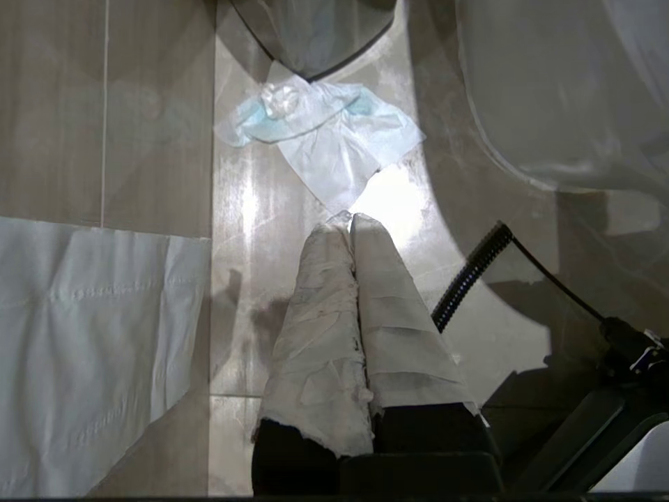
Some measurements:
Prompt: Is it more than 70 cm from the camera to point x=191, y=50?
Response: nope

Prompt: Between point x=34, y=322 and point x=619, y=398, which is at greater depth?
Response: Point x=619, y=398 is the more distant one.

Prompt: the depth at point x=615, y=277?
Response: 63.9 cm.

